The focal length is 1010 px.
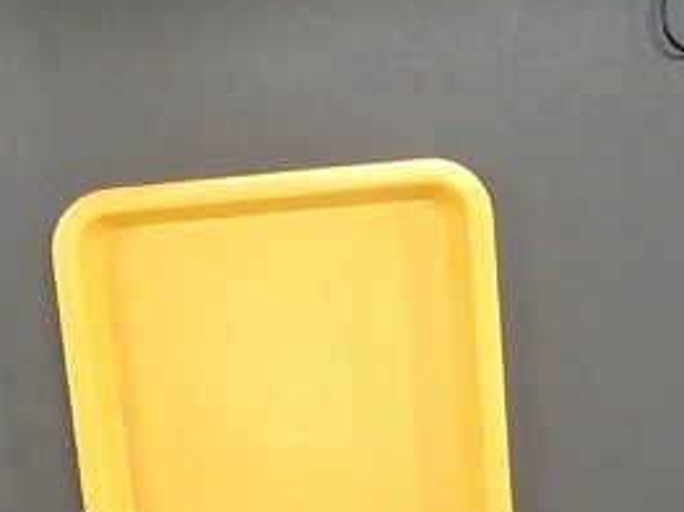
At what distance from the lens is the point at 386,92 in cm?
64.0

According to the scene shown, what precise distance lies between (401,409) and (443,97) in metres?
0.20

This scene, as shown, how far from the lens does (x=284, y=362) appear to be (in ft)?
2.10

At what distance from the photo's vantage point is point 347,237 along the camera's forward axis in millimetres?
640

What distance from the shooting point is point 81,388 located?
0.60 metres

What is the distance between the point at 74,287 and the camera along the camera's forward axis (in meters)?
0.60

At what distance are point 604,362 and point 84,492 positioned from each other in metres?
0.35

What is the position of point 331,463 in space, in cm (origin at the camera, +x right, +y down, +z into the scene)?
(-0.7, 13.5, 64.5)

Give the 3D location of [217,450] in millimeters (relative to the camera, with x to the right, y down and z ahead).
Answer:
(-81, 127, 639)

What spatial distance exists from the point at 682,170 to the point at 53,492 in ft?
1.48

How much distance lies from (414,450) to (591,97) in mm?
247

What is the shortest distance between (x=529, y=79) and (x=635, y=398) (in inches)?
8.45

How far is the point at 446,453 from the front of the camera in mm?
650

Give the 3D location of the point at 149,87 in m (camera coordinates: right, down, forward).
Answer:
(-0.119, -0.103, 0.630)

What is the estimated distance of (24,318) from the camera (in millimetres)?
631

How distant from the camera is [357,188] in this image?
61.4 centimetres

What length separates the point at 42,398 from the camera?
633 millimetres

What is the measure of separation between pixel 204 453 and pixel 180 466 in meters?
0.02
